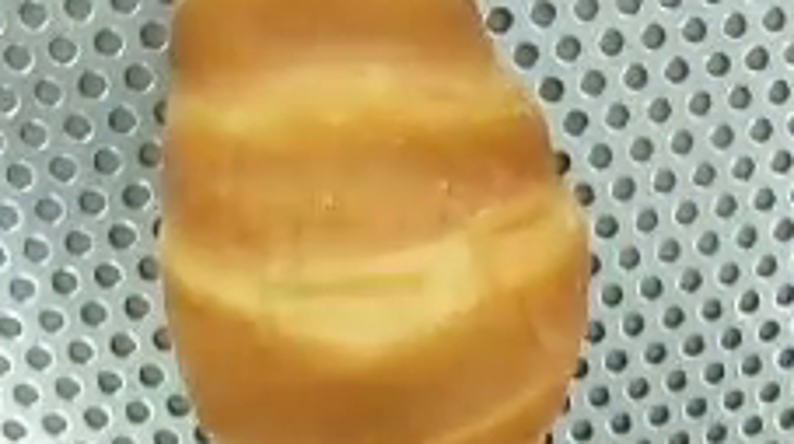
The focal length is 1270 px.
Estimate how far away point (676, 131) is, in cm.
23.3
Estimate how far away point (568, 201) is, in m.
0.200
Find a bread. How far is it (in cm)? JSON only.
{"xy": [372, 242], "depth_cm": 18.2}
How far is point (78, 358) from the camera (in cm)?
23.2
